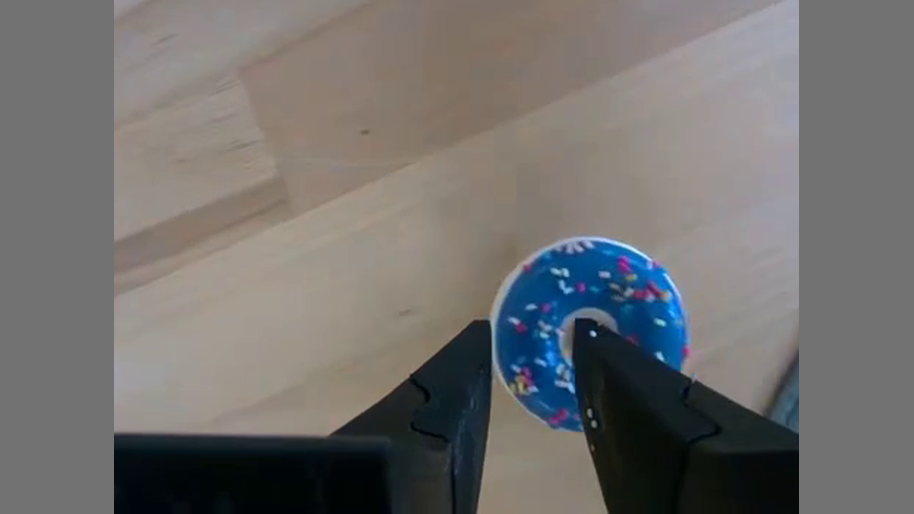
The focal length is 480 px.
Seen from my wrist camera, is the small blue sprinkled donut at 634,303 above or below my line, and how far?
0.9 cm up

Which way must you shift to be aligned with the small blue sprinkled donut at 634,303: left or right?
Right

